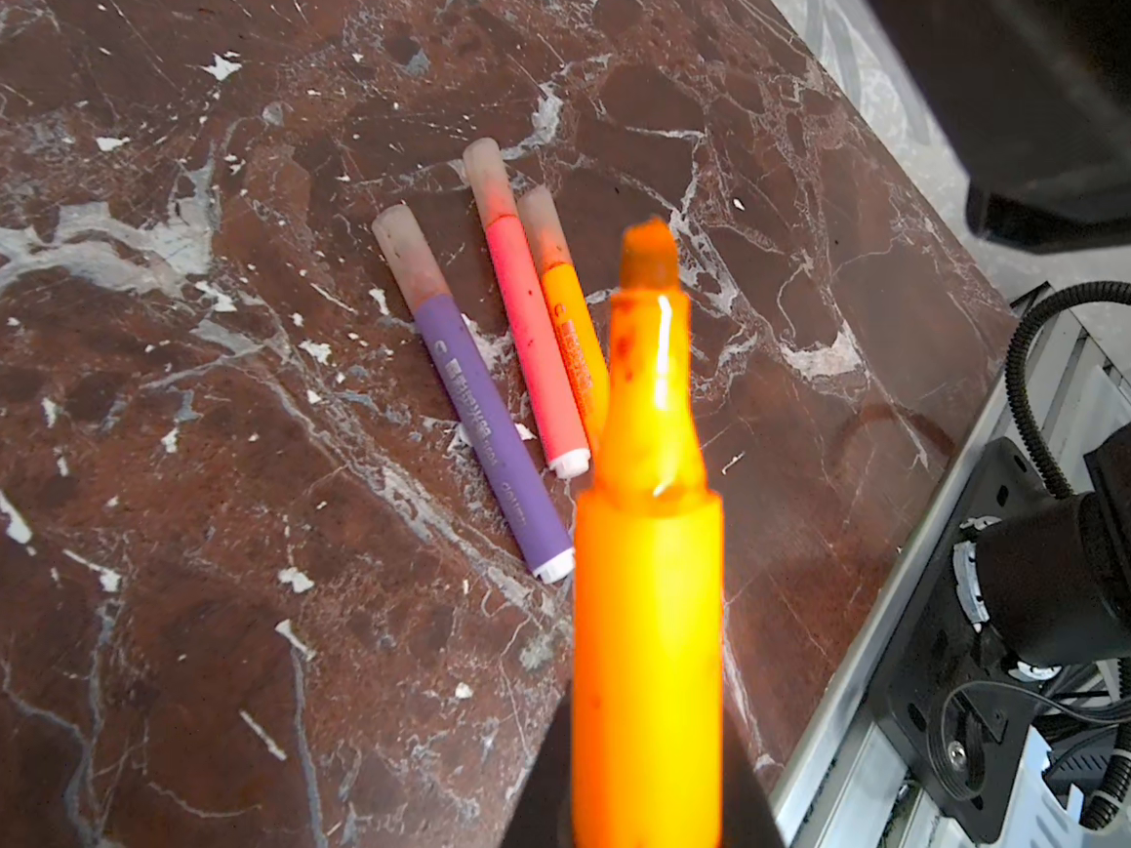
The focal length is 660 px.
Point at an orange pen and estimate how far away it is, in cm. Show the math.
Position in the image: (645, 596)
Edge pixels: (576, 588), (724, 589)
Size in pixels = √((724 - 576)² + (589 - 588)²) = 148 px
Actual size ≈ 1.4 cm
Distance from the camera = focal length × actual size / size in pixels = 660 × 1.4 / 148 = 6.2 cm
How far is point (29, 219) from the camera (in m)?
0.19
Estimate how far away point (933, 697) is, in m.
0.27
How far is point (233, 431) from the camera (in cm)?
18.9
